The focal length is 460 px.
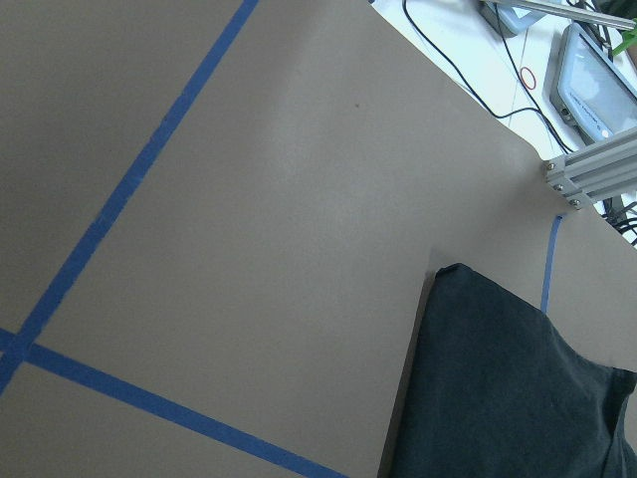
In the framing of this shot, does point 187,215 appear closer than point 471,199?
Yes

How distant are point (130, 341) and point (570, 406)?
423 mm

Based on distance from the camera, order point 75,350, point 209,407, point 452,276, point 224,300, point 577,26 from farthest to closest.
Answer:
point 577,26
point 452,276
point 224,300
point 209,407
point 75,350

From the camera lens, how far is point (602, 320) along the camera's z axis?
21.17 inches

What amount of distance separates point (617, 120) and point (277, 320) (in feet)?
2.845

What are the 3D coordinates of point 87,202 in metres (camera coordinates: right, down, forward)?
(-0.137, -0.023, 0.273)

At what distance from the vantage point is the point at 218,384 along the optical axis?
28.7cm

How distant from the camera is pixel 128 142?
11.63 inches

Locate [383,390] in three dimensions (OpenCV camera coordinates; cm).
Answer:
(4.9, 11.3, 35.0)

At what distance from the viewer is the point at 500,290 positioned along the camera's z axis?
444 mm

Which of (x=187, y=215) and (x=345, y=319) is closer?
(x=187, y=215)

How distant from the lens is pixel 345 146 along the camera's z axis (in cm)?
39.2

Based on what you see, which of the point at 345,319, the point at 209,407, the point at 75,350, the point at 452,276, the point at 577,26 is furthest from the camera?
the point at 577,26

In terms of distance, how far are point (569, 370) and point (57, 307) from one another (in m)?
0.466

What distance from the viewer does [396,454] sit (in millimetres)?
341

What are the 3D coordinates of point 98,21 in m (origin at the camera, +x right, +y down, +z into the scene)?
(-0.146, -0.145, 0.304)

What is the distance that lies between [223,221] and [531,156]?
0.393 meters

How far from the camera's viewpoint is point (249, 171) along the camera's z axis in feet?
1.105

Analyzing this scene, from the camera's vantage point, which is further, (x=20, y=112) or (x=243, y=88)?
(x=243, y=88)

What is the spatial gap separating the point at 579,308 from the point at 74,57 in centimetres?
53.5

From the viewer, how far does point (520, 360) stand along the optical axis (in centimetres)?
43.7

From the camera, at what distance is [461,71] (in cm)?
69.5

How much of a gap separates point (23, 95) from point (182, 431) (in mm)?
218
